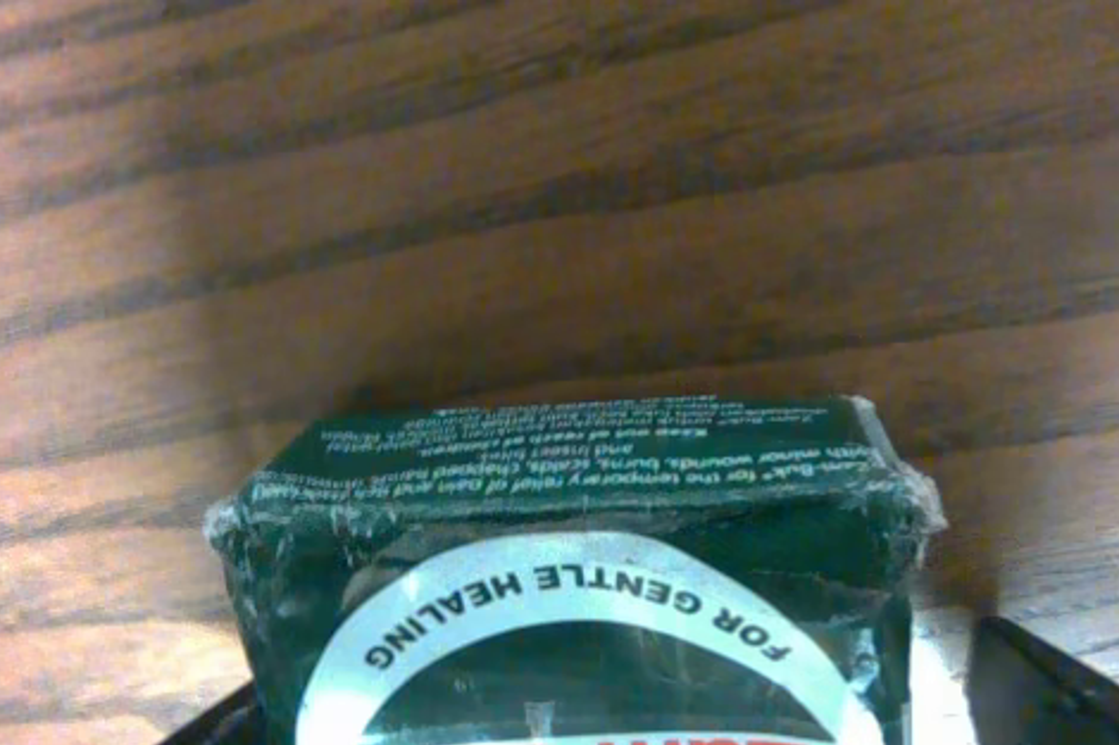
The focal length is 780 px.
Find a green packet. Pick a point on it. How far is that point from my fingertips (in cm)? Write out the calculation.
Where the fingertips would meet: pixel (629, 708), depth ≈ 9.5 cm
Green packet: pixel (572, 598), depth ≈ 6.6 cm
Ahead = object depth - fingertip depth = 6.6 - 9.5 = -2.9 cm
Right of the fingertips ≈ -0.5 cm
Down from the fingertips ≈ -2.0 cm
Total distance = sqrt(ahead^2 + right^2 + down^2) = sqrt((-2.9)^2 + (-0.5)^2 + (-2.0)^2) = 3.6 cm
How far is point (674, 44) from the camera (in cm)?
7.4
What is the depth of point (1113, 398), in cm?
8.4
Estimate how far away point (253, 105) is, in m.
0.08
